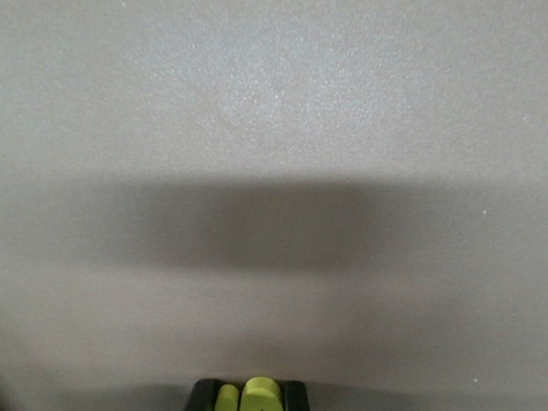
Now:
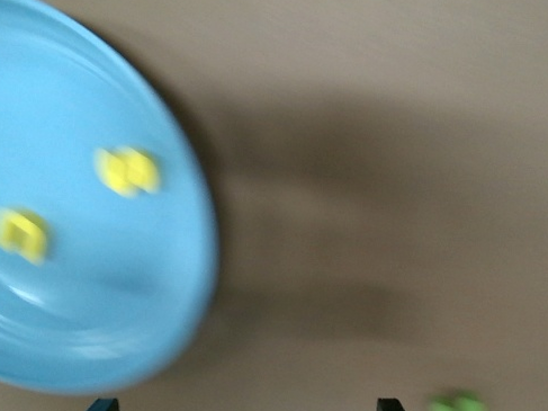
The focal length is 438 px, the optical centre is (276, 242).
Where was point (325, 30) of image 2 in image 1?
[111, 254]
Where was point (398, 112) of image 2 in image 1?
[218, 331]
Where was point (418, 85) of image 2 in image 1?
[232, 299]
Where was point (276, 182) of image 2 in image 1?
out of view
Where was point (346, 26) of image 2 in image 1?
[133, 247]
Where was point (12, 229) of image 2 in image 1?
out of view
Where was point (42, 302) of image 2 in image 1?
out of view
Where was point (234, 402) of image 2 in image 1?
out of view
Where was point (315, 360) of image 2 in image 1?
out of view
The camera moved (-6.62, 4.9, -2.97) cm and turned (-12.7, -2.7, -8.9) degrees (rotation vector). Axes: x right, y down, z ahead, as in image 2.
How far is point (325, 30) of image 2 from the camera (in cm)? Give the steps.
Match in image 1: (111, 254)
Lens distortion: small
Without the rotation = (111, 254) rotated by (12.7, 2.7, 8.9) degrees = (138, 132)
Disparity in x = 138 - 325 = -187 px
Pixels from centre = 138 - 276 = -138 px
Depth = (focal length * move right - pixels from centre * move ahead) / disparity = (438 * (-6.62) - (-138) * (-2.97)) / (-187) = (-2899.56 - 409.86) / (-187) = -3309.42 / (-187) = 17.7 cm
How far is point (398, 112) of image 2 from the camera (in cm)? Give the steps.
Match in image 1: (218, 331)
Lens distortion: small
Without the rotation = (218, 331) rotated by (12.7, 2.7, 8.9) degrees = (234, 225)
Disparity in x = 234 - 398 = -164 px
Pixels from centre = 234 - 276 = -42 px
Depth = (focal length * move right - pixels from centre * move ahead) / disparity = (438 * (-6.62) - (-42) * (-2.97)) / (-164) = (-2899.56 - 124.74) / (-164) = -3024.3 / (-164) = 18.4 cm
